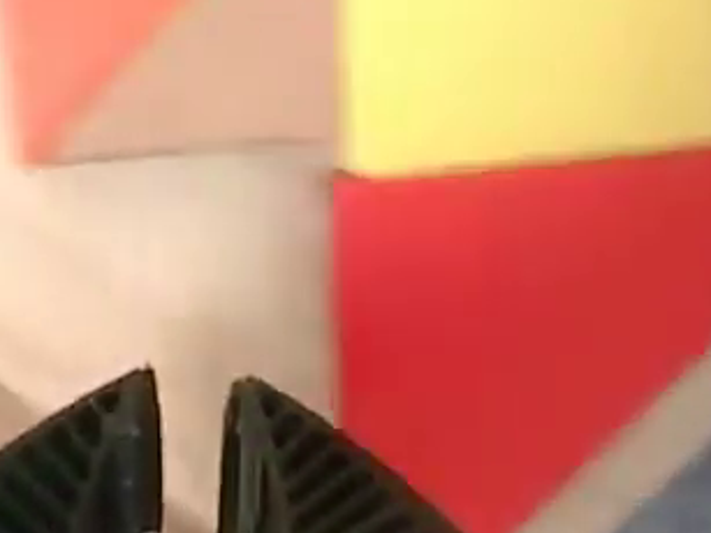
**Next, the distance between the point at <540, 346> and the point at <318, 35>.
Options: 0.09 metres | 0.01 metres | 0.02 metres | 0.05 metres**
0.05 metres

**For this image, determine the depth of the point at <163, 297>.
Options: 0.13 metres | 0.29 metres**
0.13 metres

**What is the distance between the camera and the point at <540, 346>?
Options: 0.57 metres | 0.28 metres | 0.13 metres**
0.13 metres

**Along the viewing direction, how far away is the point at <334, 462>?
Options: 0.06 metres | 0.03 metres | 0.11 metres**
0.11 metres

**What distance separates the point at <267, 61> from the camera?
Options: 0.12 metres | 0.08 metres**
0.12 metres

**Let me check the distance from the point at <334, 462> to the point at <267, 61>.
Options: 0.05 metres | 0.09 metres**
0.05 metres

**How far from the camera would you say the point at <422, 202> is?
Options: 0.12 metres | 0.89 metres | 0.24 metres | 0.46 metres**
0.12 metres

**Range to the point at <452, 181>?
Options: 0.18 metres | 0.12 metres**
0.12 metres

